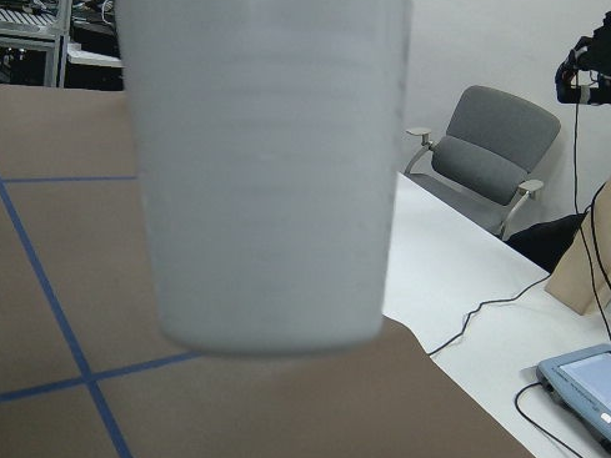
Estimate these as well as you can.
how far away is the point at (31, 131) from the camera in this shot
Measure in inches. Somewhere near 37.7 inches.
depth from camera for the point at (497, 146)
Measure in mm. Approximately 2573 millimeters.
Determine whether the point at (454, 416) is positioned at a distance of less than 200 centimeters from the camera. Yep
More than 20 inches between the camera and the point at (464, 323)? Yep
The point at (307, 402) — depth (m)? 0.595 meters.
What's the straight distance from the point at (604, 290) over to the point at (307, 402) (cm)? Around 82.9 centimeters, point to point.
